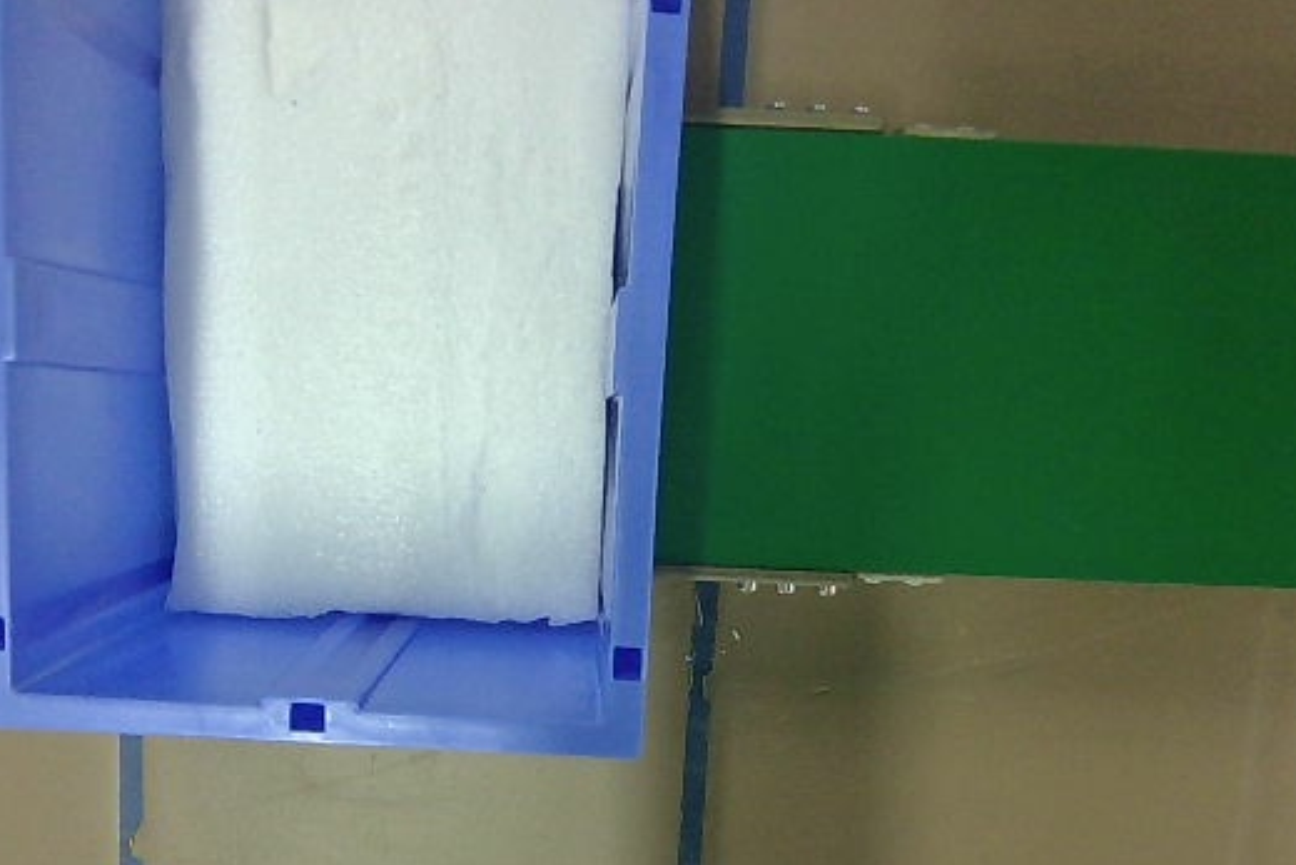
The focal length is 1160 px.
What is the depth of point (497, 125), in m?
0.42
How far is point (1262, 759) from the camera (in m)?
0.49
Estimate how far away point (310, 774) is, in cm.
49.3
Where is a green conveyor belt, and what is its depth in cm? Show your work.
Pixel: (993, 357)
Endpoints: (1014, 575), (1035, 144)
Size in the image = √((1035 − 1014)² + (575 − 144)²) = 432 px
Real size ≈ 14.6 cm
Depth = focal length × real size ÷ size in the image = 1160 × 14.6 ÷ 432 = 39.2 cm
